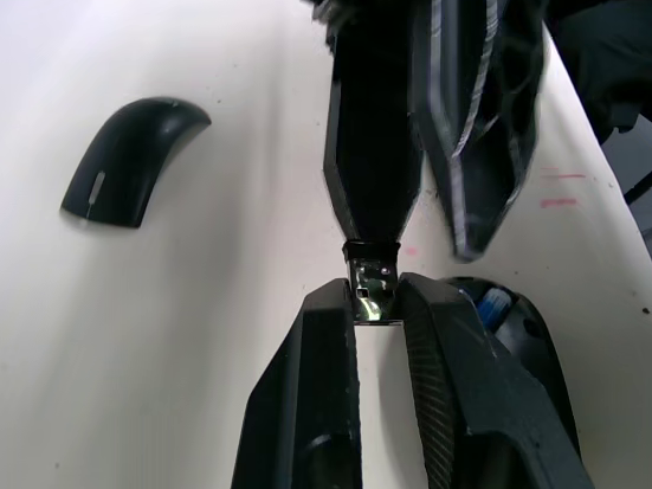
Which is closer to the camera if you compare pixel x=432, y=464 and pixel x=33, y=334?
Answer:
Pixel x=432, y=464
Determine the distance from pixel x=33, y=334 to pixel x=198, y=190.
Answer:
About 11.5 centimetres
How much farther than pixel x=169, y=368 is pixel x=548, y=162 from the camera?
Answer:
About 5.5 centimetres
